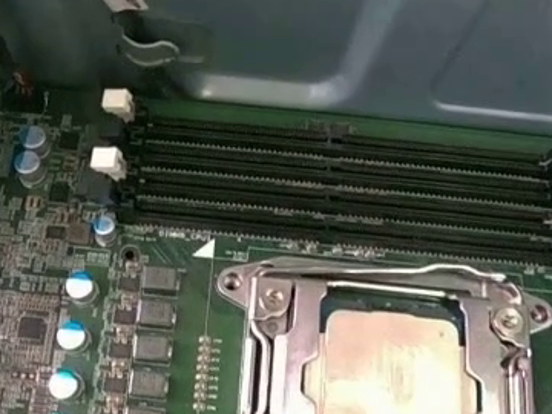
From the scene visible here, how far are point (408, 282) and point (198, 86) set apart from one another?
0.09 meters

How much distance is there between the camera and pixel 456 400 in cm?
17.3

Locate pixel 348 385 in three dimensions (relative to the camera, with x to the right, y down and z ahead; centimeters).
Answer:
(2.0, 5.0, 17.0)

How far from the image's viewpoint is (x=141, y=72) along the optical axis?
0.20m

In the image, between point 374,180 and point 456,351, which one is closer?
point 456,351

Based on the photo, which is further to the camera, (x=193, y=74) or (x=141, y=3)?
(x=193, y=74)

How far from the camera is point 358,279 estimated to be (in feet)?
0.61

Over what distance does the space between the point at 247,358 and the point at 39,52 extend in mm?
114

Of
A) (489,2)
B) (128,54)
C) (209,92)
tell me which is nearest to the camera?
(489,2)

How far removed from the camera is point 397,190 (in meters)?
0.20

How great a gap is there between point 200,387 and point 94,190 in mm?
64

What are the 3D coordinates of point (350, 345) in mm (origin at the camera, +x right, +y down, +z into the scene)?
(21, 40, 175)

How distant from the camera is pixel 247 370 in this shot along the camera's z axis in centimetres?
17.1

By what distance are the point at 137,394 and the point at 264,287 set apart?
4.8 centimetres

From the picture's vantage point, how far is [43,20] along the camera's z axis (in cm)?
17.4

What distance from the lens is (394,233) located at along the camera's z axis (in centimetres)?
19.6

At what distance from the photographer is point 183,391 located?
170 millimetres
